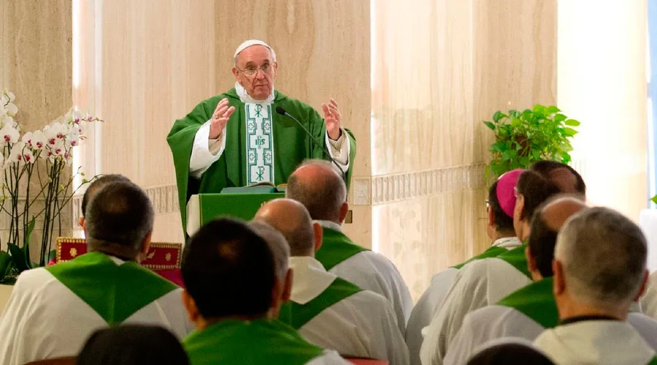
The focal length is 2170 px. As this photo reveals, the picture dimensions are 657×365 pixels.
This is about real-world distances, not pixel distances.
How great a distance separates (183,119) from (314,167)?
4.68 m

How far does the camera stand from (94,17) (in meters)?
15.4

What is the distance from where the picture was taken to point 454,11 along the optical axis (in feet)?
67.4

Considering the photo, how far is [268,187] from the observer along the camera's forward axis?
1161cm

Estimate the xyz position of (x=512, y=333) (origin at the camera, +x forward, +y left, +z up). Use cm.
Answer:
(637, -54, -44)

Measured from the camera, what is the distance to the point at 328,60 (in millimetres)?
17656

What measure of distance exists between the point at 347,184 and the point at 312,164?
13.1 feet

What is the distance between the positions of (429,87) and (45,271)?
41.2ft

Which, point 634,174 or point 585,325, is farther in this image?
point 634,174

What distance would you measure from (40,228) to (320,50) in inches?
175

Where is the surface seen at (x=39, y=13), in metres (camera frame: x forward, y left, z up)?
(13.94, 1.86, 1.09)

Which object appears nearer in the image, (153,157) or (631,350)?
(631,350)

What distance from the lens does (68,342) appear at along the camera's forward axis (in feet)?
23.1

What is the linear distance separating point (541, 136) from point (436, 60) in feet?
5.13

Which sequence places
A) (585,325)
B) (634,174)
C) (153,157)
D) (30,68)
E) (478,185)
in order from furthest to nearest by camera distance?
(634,174) → (478,185) → (153,157) → (30,68) → (585,325)

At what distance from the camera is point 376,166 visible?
17.7 metres

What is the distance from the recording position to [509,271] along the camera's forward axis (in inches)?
303

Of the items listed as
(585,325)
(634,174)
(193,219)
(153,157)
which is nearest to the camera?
(585,325)

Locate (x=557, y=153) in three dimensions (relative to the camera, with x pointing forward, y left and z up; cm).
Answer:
(2098, -221, 28)

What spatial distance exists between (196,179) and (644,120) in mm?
12991

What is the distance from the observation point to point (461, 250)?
2100 cm

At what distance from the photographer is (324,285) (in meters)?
7.53

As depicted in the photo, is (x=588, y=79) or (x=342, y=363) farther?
(x=588, y=79)
